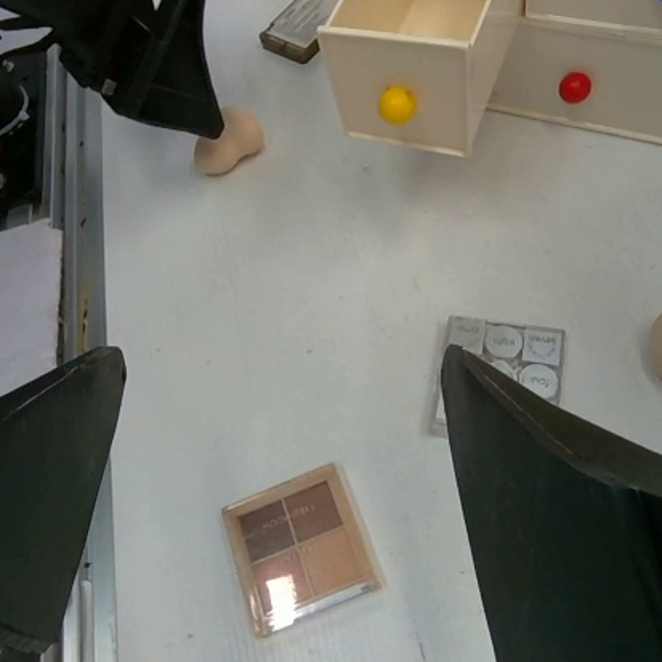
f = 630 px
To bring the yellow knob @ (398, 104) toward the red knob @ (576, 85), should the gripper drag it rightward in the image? yes
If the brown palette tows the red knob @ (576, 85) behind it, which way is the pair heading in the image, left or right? left
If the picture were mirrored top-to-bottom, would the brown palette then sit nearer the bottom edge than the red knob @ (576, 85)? no
